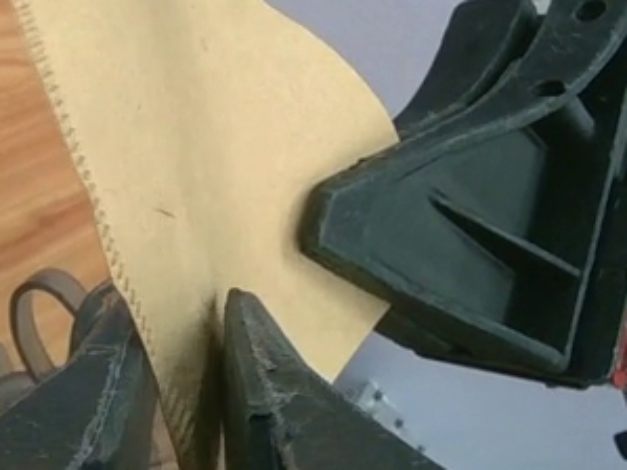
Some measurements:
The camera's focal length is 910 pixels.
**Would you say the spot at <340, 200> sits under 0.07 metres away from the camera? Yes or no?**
No

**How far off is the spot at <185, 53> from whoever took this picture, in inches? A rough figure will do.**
~6 inches

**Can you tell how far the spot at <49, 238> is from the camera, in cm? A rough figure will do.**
~58 centimetres

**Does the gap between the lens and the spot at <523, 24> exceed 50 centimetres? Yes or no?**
No

